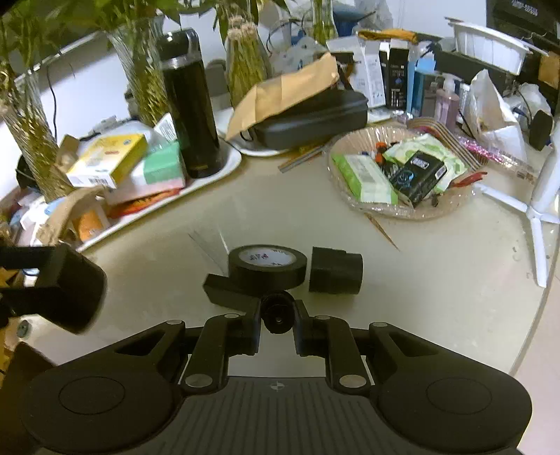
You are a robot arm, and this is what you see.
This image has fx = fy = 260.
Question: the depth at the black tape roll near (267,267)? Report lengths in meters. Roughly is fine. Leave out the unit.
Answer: 0.22

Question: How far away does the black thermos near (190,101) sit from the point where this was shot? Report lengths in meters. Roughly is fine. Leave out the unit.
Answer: 0.32

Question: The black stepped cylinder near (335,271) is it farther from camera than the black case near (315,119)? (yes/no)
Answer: no

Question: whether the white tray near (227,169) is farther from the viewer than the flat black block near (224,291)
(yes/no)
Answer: yes

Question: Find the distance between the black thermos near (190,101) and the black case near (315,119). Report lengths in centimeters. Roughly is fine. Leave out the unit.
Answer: 19

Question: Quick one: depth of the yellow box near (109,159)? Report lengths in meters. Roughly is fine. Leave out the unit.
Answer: 0.31

